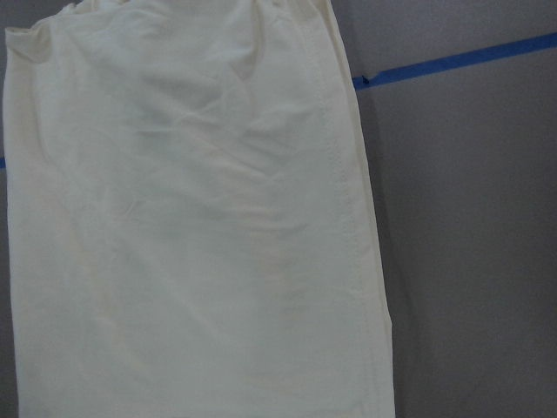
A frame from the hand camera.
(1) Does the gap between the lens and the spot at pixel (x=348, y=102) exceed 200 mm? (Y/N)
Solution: Y.
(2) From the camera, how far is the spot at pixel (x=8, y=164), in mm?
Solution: 364 mm.
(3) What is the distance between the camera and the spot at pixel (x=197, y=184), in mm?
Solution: 314 mm.
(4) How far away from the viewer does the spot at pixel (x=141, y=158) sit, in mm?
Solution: 328 mm.
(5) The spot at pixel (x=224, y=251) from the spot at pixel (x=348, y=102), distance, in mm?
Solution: 145 mm.
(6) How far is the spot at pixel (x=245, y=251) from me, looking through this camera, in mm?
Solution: 305 mm.
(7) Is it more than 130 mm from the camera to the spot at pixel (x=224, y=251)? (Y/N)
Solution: Y.
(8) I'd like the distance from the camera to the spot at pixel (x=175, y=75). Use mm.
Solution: 328 mm.
